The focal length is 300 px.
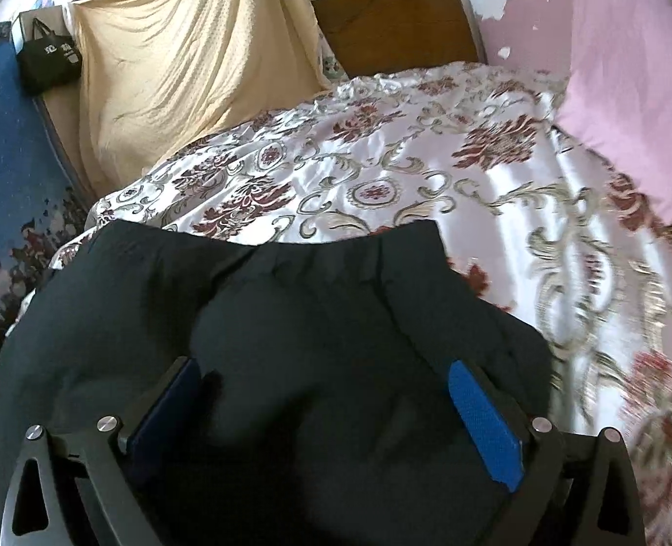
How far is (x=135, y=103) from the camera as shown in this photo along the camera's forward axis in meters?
0.888

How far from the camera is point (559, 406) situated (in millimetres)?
110

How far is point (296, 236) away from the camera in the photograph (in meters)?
0.311

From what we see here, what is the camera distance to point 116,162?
3.041 feet

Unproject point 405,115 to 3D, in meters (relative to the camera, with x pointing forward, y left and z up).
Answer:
(0.524, -0.138, 0.307)

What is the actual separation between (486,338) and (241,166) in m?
0.534

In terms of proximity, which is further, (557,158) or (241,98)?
(241,98)

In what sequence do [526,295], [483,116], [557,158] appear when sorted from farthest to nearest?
[483,116] → [557,158] → [526,295]

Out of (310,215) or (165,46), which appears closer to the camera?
(310,215)

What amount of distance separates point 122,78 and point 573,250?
158.3 cm

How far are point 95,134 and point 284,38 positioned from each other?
934 millimetres

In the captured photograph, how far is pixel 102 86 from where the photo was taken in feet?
2.840

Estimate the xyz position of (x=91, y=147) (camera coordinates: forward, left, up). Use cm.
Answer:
(92.1, 107.2, 56.2)

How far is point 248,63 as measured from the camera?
904 mm

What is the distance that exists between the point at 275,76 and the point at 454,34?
0.868 m

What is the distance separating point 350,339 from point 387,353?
0.018 m

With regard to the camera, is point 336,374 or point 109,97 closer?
point 336,374

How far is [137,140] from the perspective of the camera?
0.897m

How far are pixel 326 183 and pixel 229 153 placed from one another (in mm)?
335

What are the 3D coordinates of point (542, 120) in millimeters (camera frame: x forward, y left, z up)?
(328, -310, 227)

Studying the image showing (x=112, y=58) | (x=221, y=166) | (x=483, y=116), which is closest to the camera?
(x=483, y=116)

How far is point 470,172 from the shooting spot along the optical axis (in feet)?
1.071

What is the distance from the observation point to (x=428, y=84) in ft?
2.195
